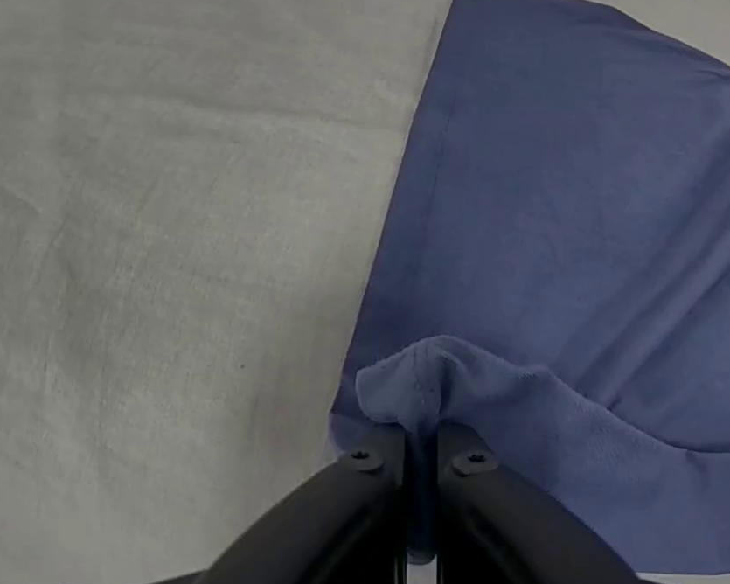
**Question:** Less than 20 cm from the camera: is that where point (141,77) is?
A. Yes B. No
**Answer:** B. No

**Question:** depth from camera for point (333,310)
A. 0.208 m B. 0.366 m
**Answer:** A. 0.208 m

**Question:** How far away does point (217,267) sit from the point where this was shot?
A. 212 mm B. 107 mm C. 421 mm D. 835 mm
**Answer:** A. 212 mm

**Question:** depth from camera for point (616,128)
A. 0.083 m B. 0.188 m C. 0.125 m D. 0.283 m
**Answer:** D. 0.283 m

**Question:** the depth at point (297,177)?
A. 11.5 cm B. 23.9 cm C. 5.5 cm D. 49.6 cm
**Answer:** B. 23.9 cm

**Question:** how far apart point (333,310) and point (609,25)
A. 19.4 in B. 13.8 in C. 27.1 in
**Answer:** B. 13.8 in

